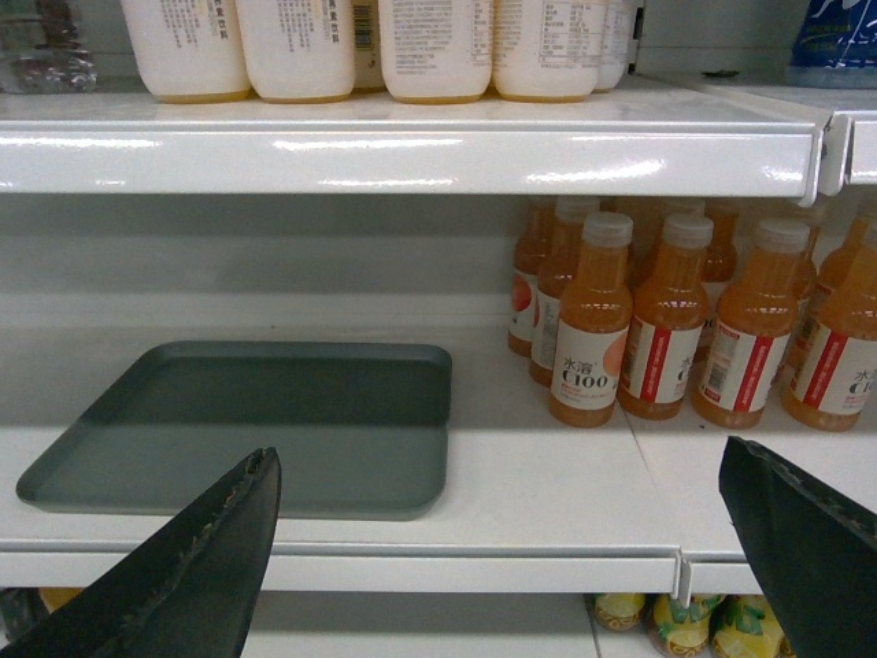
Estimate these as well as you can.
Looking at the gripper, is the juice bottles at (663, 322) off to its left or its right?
Right, no doubt.

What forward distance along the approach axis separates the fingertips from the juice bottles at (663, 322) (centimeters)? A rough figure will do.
About 36 cm.

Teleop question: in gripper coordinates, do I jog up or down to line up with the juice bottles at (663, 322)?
The gripper should go down.

